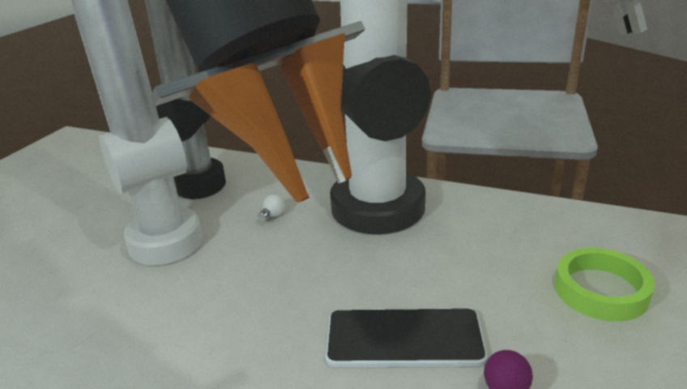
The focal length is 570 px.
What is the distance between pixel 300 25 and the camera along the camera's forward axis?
0.918 ft

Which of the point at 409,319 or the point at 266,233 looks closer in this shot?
the point at 409,319

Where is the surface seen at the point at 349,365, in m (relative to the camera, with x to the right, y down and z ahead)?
(0.006, 0.168, 0.558)

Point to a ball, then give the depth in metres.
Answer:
[508,371], 0.496 metres

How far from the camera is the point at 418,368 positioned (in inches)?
21.84

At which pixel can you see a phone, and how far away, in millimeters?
[405, 338], 579 millimeters

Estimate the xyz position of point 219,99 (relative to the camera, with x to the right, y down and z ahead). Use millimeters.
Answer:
(-60, -46, 274)

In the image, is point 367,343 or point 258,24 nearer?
point 258,24

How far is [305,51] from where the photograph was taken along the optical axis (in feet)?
0.96

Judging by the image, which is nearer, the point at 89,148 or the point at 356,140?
the point at 356,140

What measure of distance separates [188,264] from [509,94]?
4.304 ft

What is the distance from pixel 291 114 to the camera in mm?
2913

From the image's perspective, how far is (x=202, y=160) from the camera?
0.85m

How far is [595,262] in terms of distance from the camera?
0.66 m

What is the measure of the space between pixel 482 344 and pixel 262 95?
0.39m

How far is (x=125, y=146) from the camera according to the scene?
25.61 inches

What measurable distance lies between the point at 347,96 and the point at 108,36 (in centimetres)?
26.8

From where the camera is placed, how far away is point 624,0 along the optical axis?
796mm

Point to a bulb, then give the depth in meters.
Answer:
(271, 207), 0.786 meters

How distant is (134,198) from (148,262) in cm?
8.3
